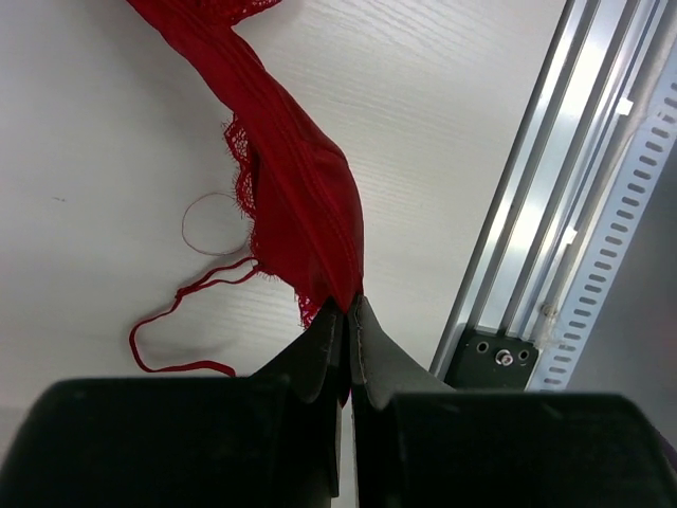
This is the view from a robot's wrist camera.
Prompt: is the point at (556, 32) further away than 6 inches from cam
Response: yes

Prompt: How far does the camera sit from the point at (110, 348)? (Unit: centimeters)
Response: 27.1 centimeters

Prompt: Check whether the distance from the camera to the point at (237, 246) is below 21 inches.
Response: yes

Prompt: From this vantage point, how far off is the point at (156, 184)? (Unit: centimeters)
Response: 25.0 centimeters

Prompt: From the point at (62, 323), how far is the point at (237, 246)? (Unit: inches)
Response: 4.7 inches

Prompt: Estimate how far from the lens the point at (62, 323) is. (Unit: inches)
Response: 10.2 inches

